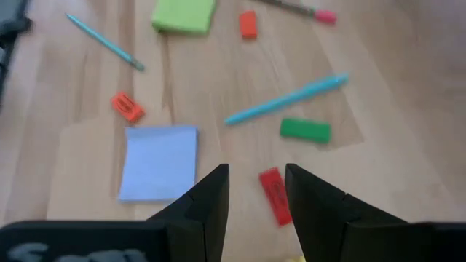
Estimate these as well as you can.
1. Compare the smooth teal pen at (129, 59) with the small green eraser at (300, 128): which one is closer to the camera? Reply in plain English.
Of the two, the smooth teal pen at (129, 59) and the small green eraser at (300, 128), the one nearest the camera is the small green eraser.
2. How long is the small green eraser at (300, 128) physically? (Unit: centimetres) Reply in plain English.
The longest measurement of the small green eraser at (300, 128) is around 5.0 cm.
